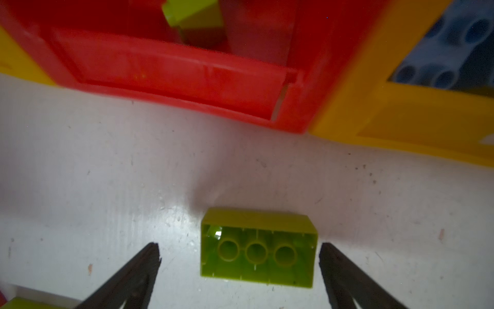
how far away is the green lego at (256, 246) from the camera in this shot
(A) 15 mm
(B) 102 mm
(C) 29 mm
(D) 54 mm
B
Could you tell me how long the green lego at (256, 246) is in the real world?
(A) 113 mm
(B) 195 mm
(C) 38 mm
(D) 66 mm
D
